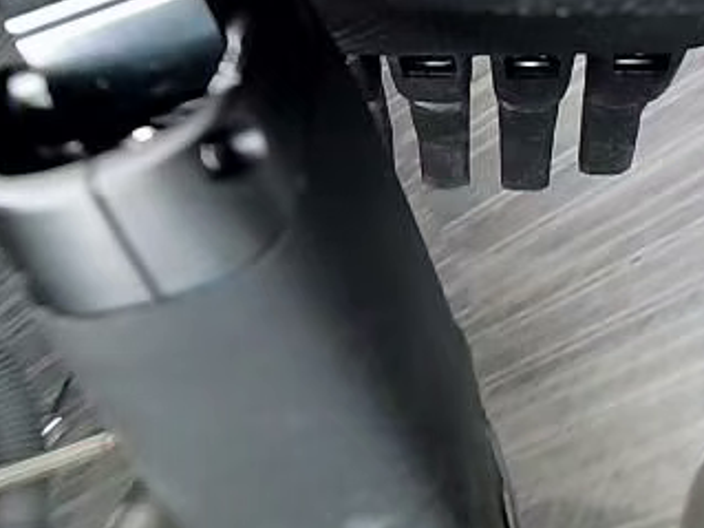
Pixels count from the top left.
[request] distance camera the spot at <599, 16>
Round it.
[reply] 8 cm, roughly.
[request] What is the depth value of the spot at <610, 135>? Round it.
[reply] I'd say 15 cm.
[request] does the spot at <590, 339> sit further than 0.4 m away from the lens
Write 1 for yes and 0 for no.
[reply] 1
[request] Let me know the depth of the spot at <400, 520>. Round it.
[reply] Depth: 7 cm.
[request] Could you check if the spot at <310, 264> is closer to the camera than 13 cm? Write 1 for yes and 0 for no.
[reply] 1
